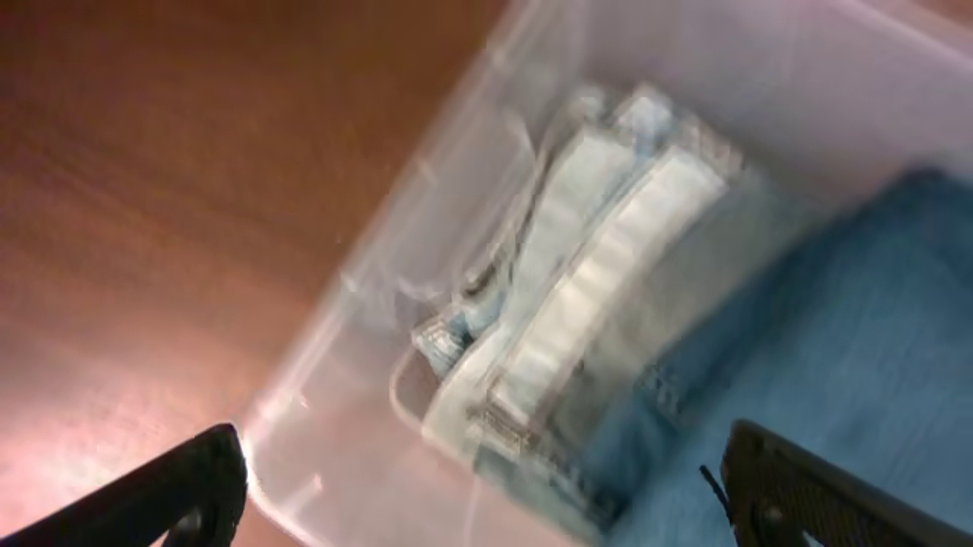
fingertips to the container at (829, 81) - 29 cm.
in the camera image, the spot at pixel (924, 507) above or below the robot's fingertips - Below.
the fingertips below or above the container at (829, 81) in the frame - Below.
